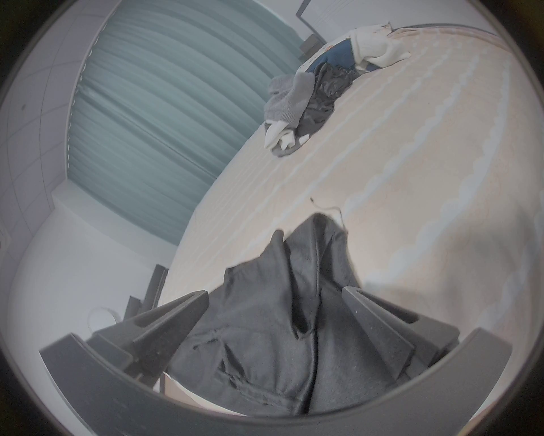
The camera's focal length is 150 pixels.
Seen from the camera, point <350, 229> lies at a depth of 13.4 cm.
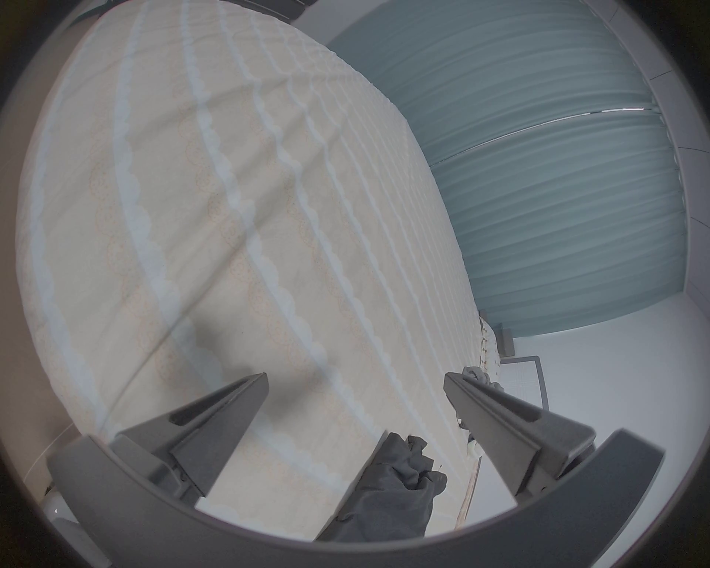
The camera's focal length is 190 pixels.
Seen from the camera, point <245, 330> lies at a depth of 12.4 cm.
